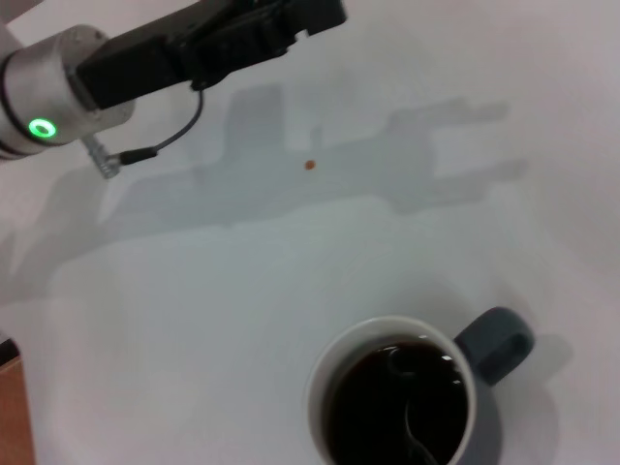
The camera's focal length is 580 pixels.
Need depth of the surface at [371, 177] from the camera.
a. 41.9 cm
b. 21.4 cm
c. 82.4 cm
a
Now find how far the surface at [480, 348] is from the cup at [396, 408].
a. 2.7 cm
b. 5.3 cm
b
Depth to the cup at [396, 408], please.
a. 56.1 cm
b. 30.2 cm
b
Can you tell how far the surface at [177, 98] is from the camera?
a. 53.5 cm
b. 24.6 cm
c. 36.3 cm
a
